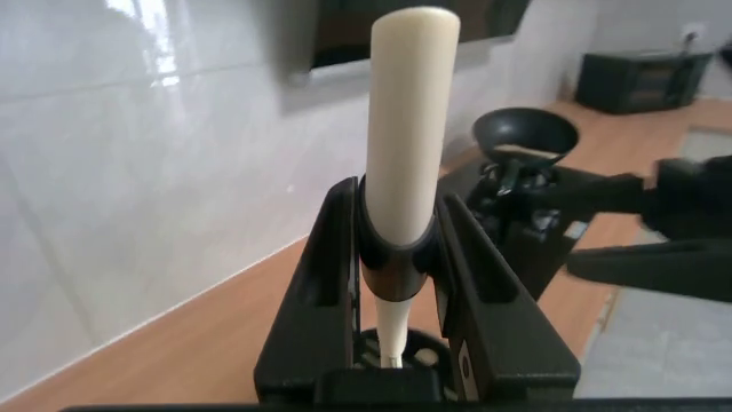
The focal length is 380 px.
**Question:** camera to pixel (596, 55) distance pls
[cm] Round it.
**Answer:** 166 cm.

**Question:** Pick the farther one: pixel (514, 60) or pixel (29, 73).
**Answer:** Pixel (514, 60).

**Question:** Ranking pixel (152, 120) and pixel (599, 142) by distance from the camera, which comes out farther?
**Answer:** Pixel (599, 142).

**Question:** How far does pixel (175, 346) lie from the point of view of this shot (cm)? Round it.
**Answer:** 60 cm.

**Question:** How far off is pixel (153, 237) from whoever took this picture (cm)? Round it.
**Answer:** 64 cm.

